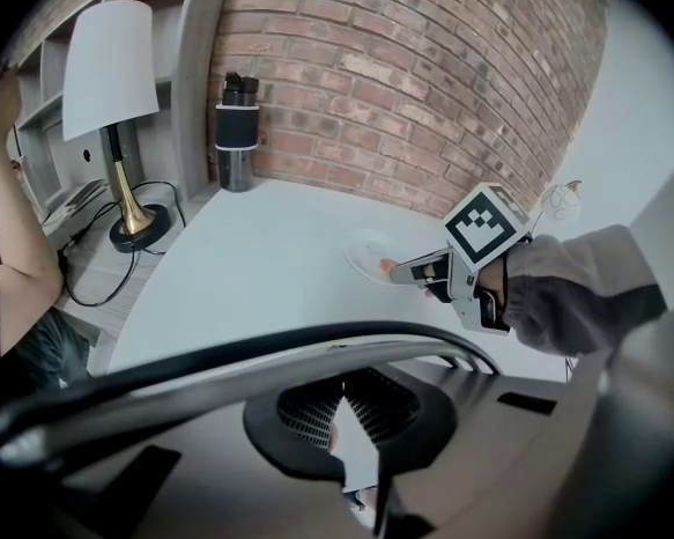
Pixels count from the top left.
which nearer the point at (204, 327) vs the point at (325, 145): point at (204, 327)
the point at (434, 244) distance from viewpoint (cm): 45
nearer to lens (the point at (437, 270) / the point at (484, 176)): point at (437, 270)
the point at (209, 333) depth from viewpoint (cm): 17
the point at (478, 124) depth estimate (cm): 34
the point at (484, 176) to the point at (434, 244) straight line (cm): 38
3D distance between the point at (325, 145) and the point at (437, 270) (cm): 42
